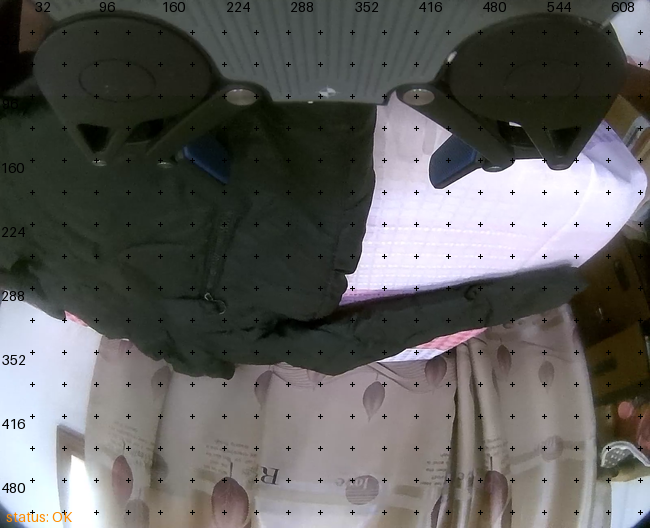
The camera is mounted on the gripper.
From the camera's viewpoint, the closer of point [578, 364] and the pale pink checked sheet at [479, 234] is the pale pink checked sheet at [479, 234].
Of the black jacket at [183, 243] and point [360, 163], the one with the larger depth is the black jacket at [183, 243].
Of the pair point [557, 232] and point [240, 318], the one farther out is point [240, 318].
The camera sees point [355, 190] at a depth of 15.8 centimeters.
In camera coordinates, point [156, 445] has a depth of 51.4 centimeters.
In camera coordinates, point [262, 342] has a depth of 40.9 centimeters.
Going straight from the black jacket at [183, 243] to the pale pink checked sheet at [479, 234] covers 23.7 centimeters.
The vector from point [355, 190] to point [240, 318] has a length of 27.1 centimeters.
